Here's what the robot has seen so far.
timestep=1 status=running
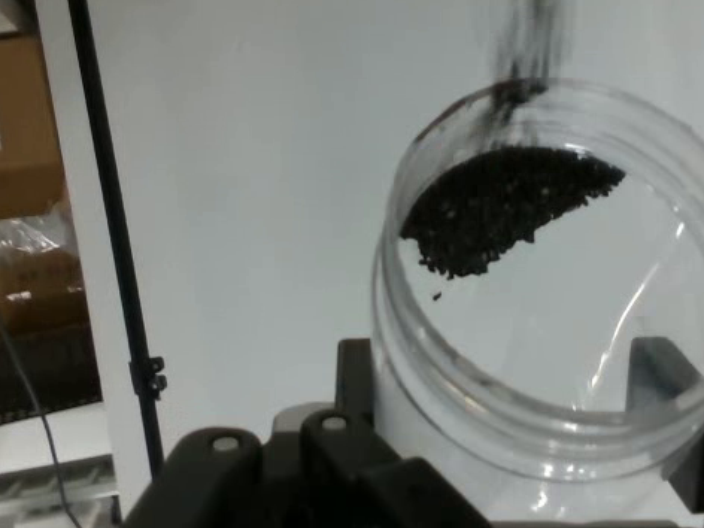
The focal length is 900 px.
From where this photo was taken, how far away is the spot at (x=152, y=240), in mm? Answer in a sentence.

The distance between the camera and the spot at (x=152, y=240) comes out to 1119 mm.

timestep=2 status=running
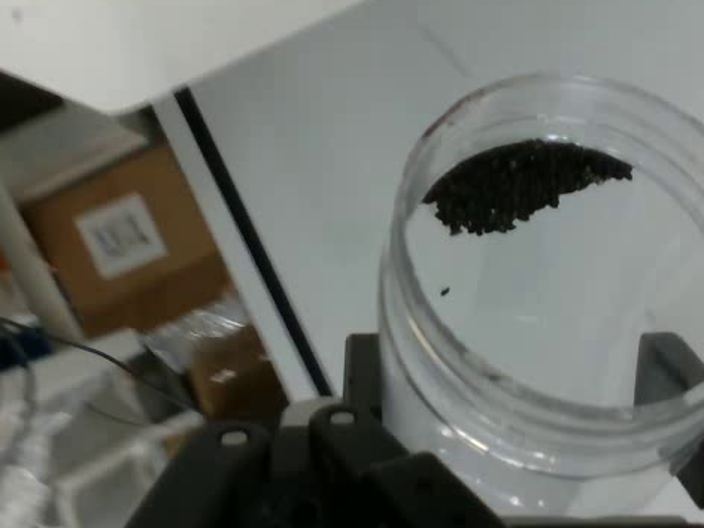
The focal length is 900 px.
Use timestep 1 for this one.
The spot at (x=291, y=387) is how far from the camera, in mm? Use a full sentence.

Measured from the camera, the spot at (x=291, y=387) is 1143 mm away.

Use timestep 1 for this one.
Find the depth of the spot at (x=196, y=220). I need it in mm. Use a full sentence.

The spot at (x=196, y=220) has a depth from the camera of 1113 mm.

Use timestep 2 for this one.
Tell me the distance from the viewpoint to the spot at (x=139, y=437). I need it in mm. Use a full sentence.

From the lens, the spot at (x=139, y=437) is about 2858 mm away.

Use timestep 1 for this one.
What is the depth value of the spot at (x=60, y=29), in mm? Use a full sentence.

The spot at (x=60, y=29) has a depth from the camera of 1056 mm.

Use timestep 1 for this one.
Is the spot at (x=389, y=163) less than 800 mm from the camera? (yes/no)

no

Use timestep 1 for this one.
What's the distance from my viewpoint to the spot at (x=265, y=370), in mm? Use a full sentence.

From the lens, the spot at (x=265, y=370) is about 1141 mm away.

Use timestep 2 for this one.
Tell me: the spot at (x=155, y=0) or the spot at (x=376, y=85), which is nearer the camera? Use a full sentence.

Looking at the spot at (x=155, y=0) and the spot at (x=376, y=85), the camera sits closer to the spot at (x=155, y=0).

